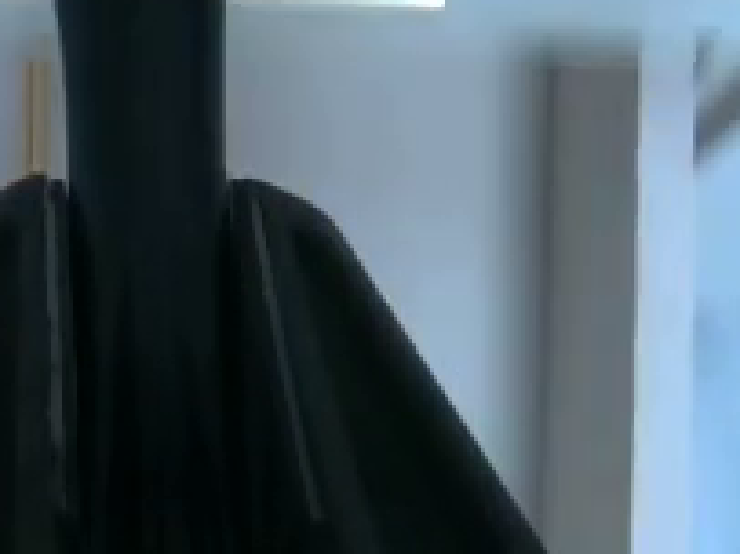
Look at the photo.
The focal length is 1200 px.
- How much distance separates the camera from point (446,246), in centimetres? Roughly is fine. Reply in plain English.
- Point (446,246) is at a depth of 55 cm.
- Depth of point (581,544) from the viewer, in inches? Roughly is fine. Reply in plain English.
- The estimated depth of point (581,544) from the camera is 18 in.
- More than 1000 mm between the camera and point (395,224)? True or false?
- false
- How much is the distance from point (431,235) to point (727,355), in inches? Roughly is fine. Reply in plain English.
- In the real scene, point (431,235) and point (727,355) are separated by 15 in, point to point.
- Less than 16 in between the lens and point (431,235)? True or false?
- false
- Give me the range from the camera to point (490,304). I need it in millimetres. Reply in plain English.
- The z-distance from the camera to point (490,304) is 547 mm.
